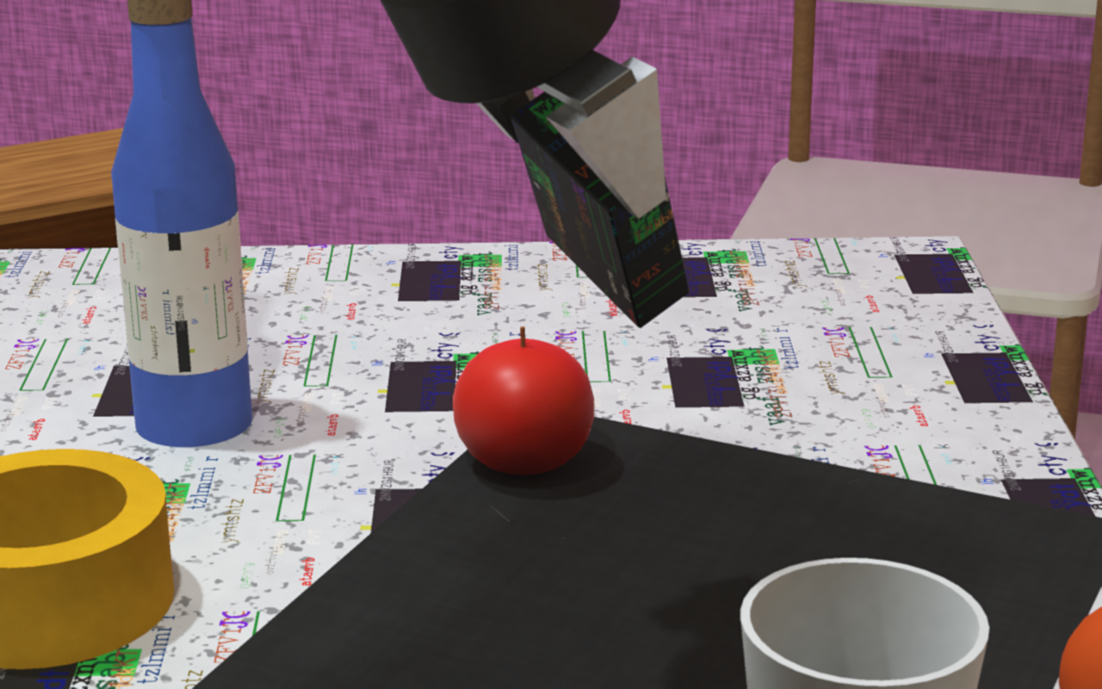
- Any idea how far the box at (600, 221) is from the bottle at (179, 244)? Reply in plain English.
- 295 mm
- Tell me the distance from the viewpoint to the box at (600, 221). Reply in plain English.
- Somewhere near 802 mm.
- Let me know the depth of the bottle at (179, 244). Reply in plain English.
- Maybe 1020 mm.
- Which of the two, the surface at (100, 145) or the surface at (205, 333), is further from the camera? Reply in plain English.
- I think the surface at (100, 145).
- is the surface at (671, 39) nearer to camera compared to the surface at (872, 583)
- no
